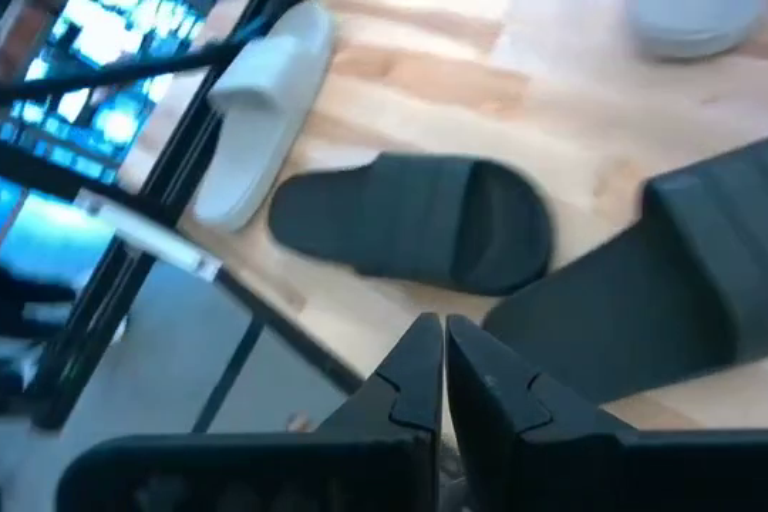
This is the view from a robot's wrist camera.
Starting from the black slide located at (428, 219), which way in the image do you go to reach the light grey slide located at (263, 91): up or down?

up

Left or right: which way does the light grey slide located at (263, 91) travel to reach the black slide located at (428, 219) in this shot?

right

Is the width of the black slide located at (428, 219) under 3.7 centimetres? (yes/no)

no

